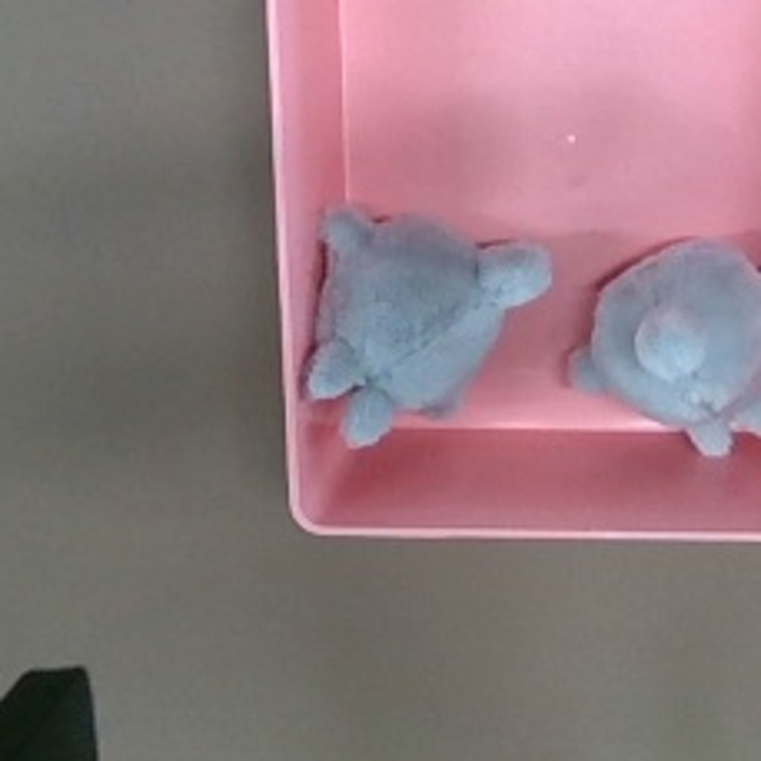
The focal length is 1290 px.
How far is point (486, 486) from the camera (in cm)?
61.5
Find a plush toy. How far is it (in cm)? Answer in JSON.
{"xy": [407, 314], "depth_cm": 57.7}
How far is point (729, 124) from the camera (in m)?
0.630
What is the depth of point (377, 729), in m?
0.715
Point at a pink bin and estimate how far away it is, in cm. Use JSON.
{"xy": [569, 4], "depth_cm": 61.8}
